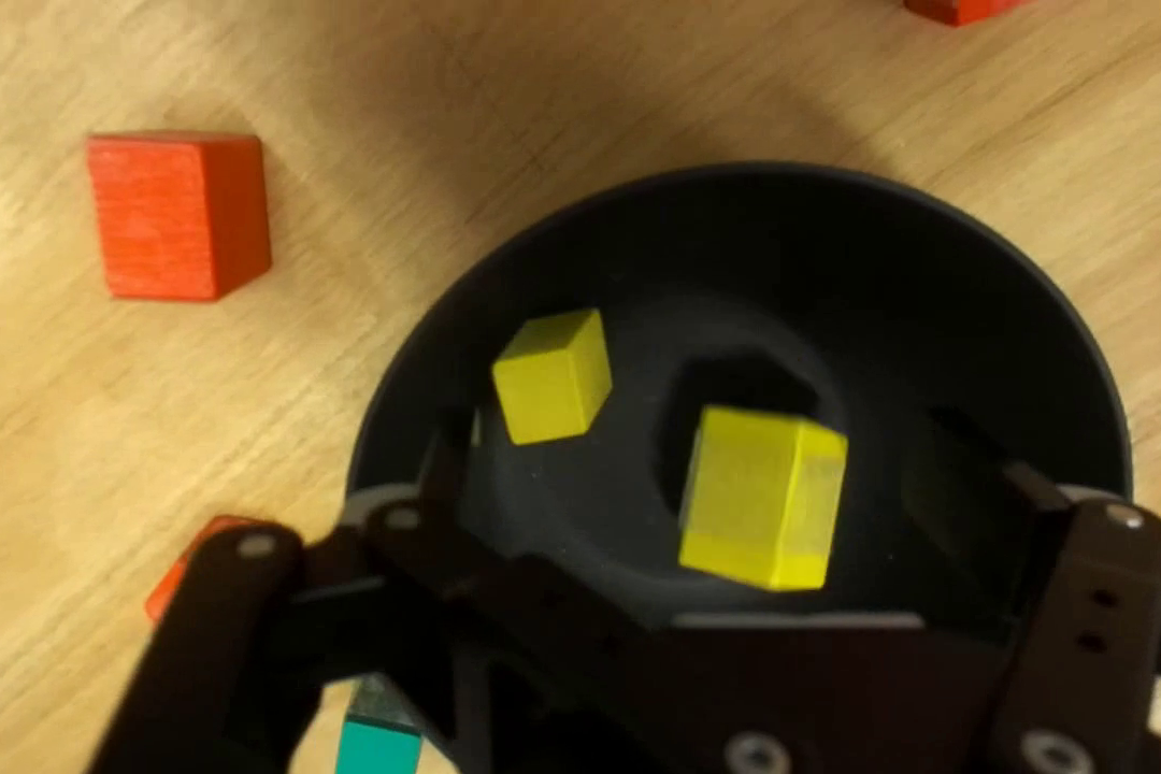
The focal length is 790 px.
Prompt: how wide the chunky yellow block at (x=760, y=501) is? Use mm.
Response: ~38 mm

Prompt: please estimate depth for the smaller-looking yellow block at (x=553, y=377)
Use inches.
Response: ~7.4 in

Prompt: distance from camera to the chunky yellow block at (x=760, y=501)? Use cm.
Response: ~19.5 cm

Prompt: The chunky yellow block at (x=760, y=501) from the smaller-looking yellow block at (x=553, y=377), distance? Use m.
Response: ~0.060 m

